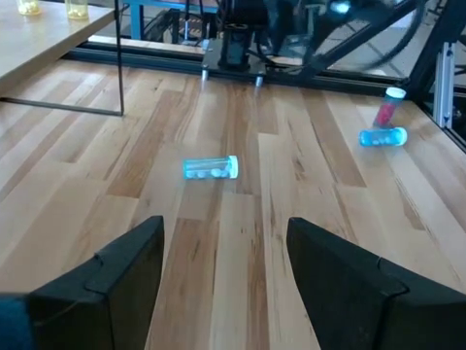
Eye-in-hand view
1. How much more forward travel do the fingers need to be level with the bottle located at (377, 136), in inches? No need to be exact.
The bottle located at (377, 136) is 14 inches ahead.
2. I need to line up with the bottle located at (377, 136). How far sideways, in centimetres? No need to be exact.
Roughly 24 centimetres to the right for the bottle located at (377, 136).
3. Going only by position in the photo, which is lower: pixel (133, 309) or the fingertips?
Pixel (133, 309) is lower in the photo.
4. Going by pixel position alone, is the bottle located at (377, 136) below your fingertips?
No.
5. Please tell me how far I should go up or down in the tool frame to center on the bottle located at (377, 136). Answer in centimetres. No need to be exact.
The TCP, moving up or down in the end effector's frame to center on the bottle located at (377, 136), needs to go 4 centimetres down.
